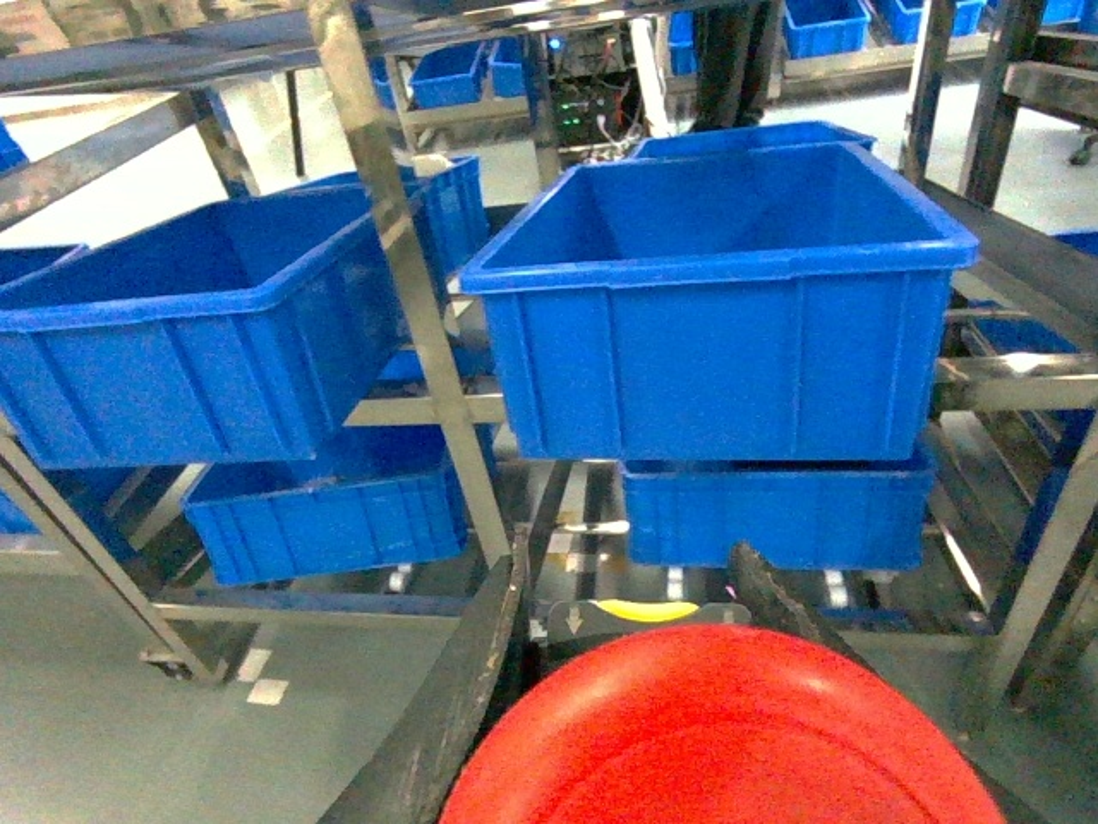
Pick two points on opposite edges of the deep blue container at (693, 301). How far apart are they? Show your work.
Physical size ≈ 33.7 cm
Edge pixels: (481, 301), (946, 301)
Size in the image = 946 - 481 = 465 px
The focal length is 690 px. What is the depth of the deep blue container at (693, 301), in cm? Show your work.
Depth = focal length * physical size / size in the image = 690 * 33.7 / 465 = 50.0 cm
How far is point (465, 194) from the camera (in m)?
1.252
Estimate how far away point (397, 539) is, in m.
1.120
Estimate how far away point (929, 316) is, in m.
0.484
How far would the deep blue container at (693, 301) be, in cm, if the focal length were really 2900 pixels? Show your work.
Depth = focal length * physical size / size in the image = 2900 * 33.7 / 465 = 210.2 cm
